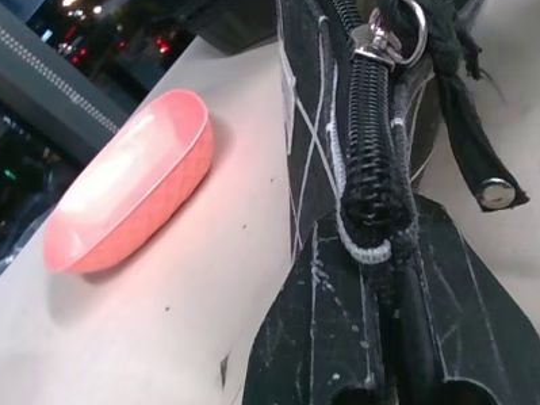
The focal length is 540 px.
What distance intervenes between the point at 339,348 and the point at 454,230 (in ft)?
0.081

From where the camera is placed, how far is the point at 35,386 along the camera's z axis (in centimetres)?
32.8

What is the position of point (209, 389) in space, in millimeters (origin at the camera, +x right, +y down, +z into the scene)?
(-24, 76, 222)

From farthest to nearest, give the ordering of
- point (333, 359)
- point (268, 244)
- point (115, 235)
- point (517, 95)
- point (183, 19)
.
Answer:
point (183, 19) > point (115, 235) > point (268, 244) > point (517, 95) > point (333, 359)

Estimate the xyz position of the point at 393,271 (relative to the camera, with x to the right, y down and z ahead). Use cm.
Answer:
(1.6, 0.9, 6.8)

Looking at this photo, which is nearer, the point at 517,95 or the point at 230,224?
the point at 517,95

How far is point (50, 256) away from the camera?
36.3 cm

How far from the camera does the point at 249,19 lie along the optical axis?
1.510 feet

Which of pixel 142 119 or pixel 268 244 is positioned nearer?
pixel 268 244

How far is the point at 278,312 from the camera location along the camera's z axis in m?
0.068

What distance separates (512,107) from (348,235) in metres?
0.158

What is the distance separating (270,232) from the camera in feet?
0.874

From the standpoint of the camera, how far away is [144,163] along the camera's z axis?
0.436 metres

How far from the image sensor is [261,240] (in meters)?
0.267

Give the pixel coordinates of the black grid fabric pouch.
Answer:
[339,81]

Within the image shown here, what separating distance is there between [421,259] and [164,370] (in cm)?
20.7

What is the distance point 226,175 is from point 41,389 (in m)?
0.162

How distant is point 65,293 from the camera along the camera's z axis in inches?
15.52
